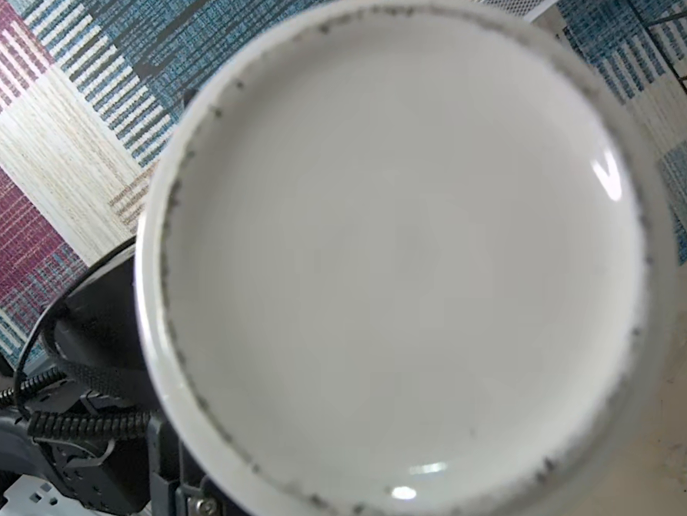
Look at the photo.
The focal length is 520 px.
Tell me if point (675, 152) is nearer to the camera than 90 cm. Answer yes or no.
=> Yes
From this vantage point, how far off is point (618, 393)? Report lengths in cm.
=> The camera is 6.3 cm from point (618, 393).
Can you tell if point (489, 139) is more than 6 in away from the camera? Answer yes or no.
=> No
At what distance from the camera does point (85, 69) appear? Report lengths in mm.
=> Roughly 672 mm.
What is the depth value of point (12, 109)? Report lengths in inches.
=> Its depth is about 27.1 in.
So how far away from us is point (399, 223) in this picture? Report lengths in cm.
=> I'd estimate 6.7 cm.
